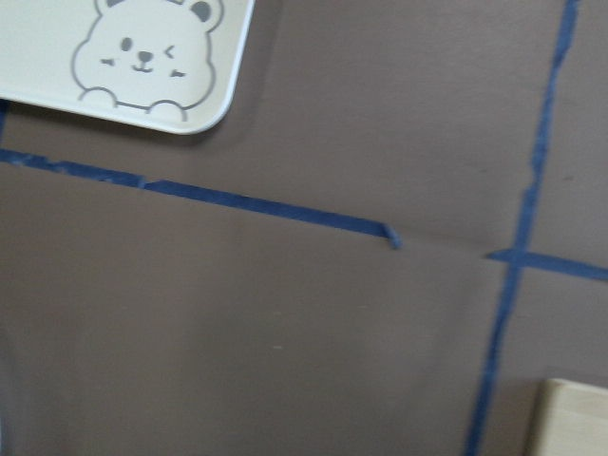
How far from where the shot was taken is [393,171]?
0.31m

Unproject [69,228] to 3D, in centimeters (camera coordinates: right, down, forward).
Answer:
(-17.7, 0.1, 33.0)

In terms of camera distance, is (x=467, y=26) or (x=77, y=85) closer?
(x=467, y=26)

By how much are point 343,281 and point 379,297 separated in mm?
27

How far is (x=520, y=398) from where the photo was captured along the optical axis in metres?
0.29

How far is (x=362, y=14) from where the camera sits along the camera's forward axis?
315mm

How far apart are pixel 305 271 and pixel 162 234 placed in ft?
0.35

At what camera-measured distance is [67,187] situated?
1.090 ft

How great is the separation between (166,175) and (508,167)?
0.24 m

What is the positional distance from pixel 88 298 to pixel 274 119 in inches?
7.49

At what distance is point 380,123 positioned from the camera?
1.017 feet

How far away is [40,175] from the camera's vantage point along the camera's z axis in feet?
1.10

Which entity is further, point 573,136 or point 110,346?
point 110,346

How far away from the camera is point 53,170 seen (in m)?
0.33

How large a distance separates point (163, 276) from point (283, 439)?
14.3 centimetres

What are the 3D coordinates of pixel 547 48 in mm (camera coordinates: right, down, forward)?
(166, -122, 300)

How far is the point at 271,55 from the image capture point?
0.32 m

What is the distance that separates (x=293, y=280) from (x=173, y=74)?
6.91 inches

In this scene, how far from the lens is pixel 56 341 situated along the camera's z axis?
0.33 meters

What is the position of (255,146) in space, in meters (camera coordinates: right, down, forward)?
(-0.036, -0.058, 0.319)
